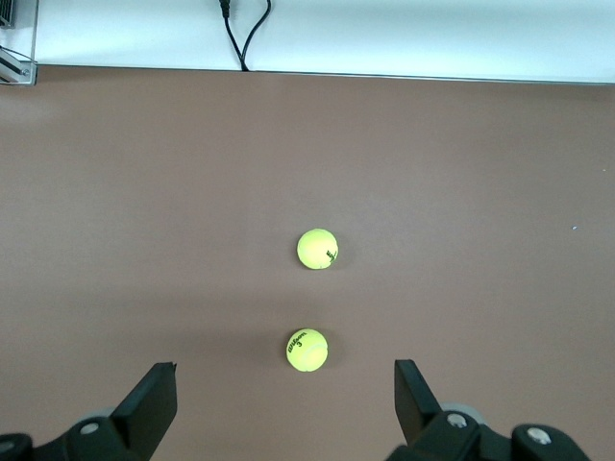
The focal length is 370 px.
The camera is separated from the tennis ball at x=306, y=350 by 586 mm.
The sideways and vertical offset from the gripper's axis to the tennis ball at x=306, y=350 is 9 mm to the right and 175 mm down.
